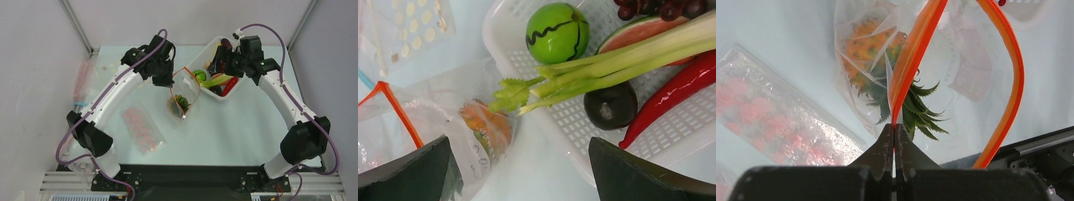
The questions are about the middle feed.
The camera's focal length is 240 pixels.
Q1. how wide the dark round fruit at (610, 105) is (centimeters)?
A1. 6.0 centimeters

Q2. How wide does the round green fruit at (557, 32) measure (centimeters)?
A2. 8.1 centimeters

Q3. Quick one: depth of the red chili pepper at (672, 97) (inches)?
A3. 11.2 inches

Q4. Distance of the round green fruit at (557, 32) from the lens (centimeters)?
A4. 28.8 centimeters

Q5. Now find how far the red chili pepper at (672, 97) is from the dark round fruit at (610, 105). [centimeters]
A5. 7.2 centimeters

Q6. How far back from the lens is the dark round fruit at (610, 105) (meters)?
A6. 0.291 meters

